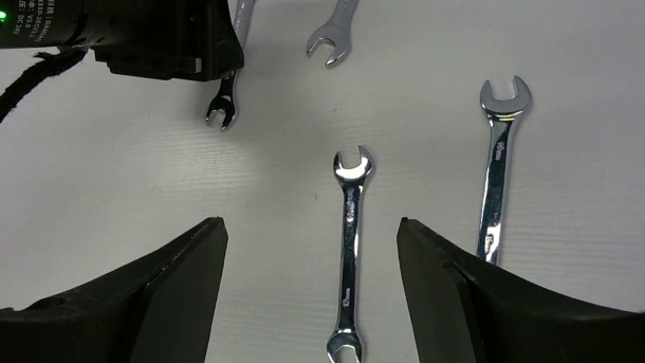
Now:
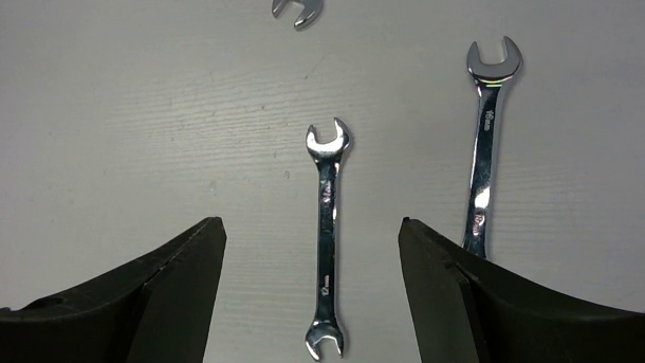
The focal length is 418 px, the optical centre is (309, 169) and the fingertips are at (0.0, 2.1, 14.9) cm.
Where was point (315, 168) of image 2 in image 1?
[341, 191]
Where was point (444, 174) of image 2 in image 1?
[458, 198]
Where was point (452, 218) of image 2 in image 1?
[465, 239]
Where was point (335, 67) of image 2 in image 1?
[361, 101]
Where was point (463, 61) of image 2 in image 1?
[477, 98]
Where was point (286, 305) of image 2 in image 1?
[310, 315]
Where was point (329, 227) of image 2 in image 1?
[351, 244]
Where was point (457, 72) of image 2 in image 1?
[470, 108]
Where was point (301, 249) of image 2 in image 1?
[326, 263]
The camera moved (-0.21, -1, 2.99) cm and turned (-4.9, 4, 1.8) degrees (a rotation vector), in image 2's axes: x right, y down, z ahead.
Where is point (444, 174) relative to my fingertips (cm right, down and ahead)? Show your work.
In image 1: (458, 198)
Lens distortion: small
Corrected for the turn = (458, 198) rotated by (4.9, -4, -1.8) degrees = (426, 158)
Parallax in x = 426 - 444 = -18 px
Pixels from centre = 426 - 309 = 117 px
Depth = (focal length * move right - pixels from centre * move ahead) / parallax = (418 * (-0.21) - 117 * 2.99) / (-18) = (-87.78 - 349.83) / (-18) = -437.61 / (-18) = 24.3 cm
Right of the camera = (x - centre x) * depth / focal length = (444 - 309) * 24.3 / 418 = 7.8 cm
Down from the camera = (y - centre y) * depth / focal length = (174 - 169) * 24.3 / 418 = 0.3 cm
From the fingertips = (right, down, depth) - fingertips = (7.8, 0.3, 24.3) - (0.0, 2.1, 14.9) = (7.8, -1.8, 9.4) cm
Between the fingers? no
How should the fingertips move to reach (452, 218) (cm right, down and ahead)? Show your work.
In image 1: (465, 239)
Lens distortion: small
Corrected for the turn = (465, 239) rotated by (4.9, -4, -1.8) degrees = (433, 197)
Parallax in y = 197 - 218 = -21 px
Pixels from centre = 197 - 169 = 28 px
Depth = (focal length * move down - pixels from centre * move ahead) / parallax = (418 * (-1) - 28 * 2.99) / (-21) = (-418 - 83.72) / (-21) = -501.72 / (-21) = 23.9 cm
Right of the camera = (x - centre x) * depth / focal length = (452 - 309) * 23.9 / 418 = 8.2 cm
Down from the camera = (y - centre y) * depth / focal length = (218 - 169) * 23.9 / 418 = 2.8 cm
From the fingertips = (right, down, depth) - fingertips = (8.2, 2.8, 23.9) - (0.0, 2.1, 14.9) = (8.2, 0.7, 9.0) cm
Between the fingers? no
